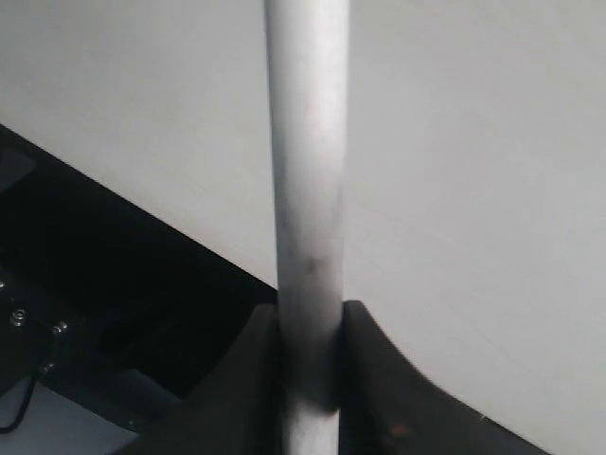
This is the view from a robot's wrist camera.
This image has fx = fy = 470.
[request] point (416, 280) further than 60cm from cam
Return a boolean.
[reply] false
